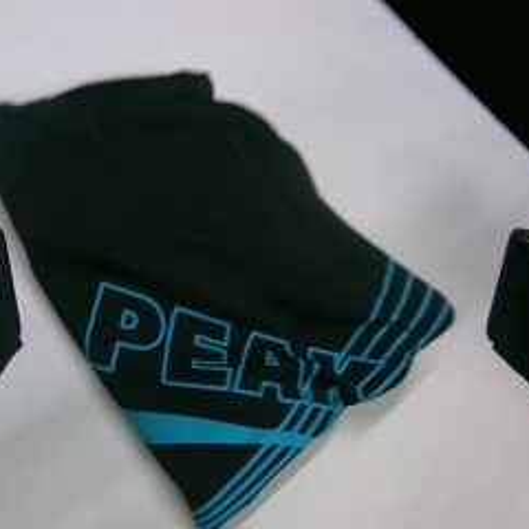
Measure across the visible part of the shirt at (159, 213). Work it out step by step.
True span ≈ 21.4 cm
Endpoints: (62, 94), (331, 424)
Span in pixels = √((331 − 62)² + (424 − 94)²) = 426 px
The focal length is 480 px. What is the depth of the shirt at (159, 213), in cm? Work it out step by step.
Depth = focal length × true span / span in pixels = 480 × 21.4 / 426 = 24.1 cm
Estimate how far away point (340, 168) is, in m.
0.356
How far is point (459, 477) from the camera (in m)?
0.248
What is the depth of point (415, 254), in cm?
33.4
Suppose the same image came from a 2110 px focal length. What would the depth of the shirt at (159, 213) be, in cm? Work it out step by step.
Depth = focal length × true span / span in pixels = 2110 × 21.4 / 426 = 106.0 cm
